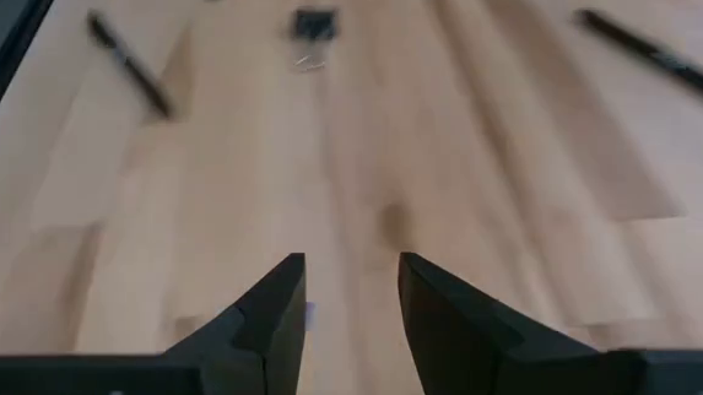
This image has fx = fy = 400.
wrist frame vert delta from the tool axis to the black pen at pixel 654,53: 2.1 inches up
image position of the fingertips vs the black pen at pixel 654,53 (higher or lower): lower
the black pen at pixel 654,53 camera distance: 10.6 inches
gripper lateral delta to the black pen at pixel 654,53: 8.6 inches right
